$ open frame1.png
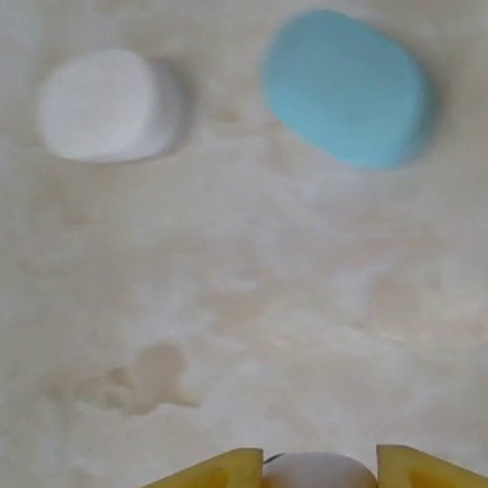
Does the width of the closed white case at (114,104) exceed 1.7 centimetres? Yes
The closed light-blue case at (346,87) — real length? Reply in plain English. The overall length of the closed light-blue case at (346,87) works out to 6.0 centimetres.
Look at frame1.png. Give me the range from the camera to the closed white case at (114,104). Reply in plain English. The depth of the closed white case at (114,104) is 24.4 centimetres.
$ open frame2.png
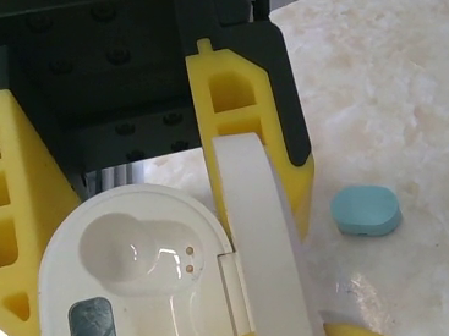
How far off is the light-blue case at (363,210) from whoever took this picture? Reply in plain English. The light-blue case at (363,210) appears at a camera distance of 41.2 centimetres.
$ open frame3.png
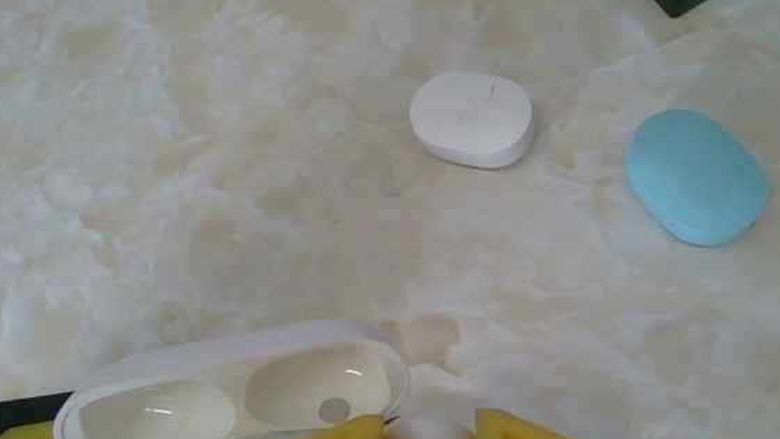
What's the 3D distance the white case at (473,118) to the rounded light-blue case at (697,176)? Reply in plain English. distance from the white case at (473,118) to the rounded light-blue case at (697,176) is roughly 9.8 centimetres
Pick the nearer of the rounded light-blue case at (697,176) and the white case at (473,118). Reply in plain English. When the rounded light-blue case at (697,176) and the white case at (473,118) are compared by distance to the camera, the closer is the rounded light-blue case.
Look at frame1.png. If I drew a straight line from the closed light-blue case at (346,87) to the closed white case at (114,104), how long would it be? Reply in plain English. The actual distance between the closed light-blue case at (346,87) and the closed white case at (114,104) is close to 9.3 centimetres.
